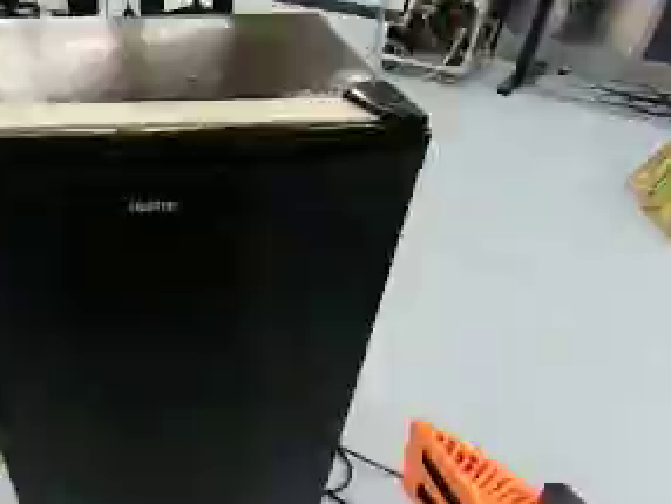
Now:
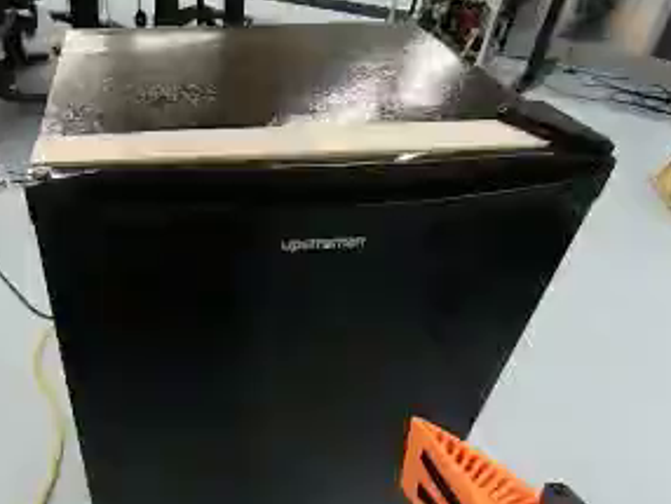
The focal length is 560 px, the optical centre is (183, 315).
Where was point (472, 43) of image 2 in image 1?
[459, 43]
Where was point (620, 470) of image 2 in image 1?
[556, 456]
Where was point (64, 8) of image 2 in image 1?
[62, 6]
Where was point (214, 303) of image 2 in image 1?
[81, 263]
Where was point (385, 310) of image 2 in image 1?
[244, 273]
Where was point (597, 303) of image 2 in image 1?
[556, 298]
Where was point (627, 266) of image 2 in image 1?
[592, 262]
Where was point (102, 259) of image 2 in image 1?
out of view
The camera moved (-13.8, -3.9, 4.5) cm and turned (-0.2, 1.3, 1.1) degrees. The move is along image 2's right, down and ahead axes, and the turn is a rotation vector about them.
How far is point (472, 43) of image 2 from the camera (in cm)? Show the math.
Match in image 1: (459, 43)
Lens distortion: small
Without the rotation = (459, 43) rotated by (0.2, -1.3, -1.1) degrees = (439, 38)
Disparity in x = 439 - 472 = -33 px
Pixels from centre = 439 - 183 = 256 px
Depth = (focal length · move right - pixels from centre · move ahead) / disparity = (560 · (-13.8) - 256 · 4.5) / (-33) = (-7728 - 1152) / (-33) = -8880 / (-33) = 269.1 cm
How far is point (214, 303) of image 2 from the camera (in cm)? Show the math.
Match in image 1: (81, 263)
Lens distortion: small
Without the rotation = (81, 263) rotated by (0.2, -1.3, -1.1) degrees = (67, 263)
Disparity in x = 67 - 214 = -147 px
Pixels from centre = 67 - 183 = -116 px
Depth = (focal length · move right - pixels from centre · move ahead) / disparity = (560 · (-13.8) - (-116) · 4.5) / (-147) = (-7728 - (-522)) / (-147) = -7206 / (-147) = 49.0 cm
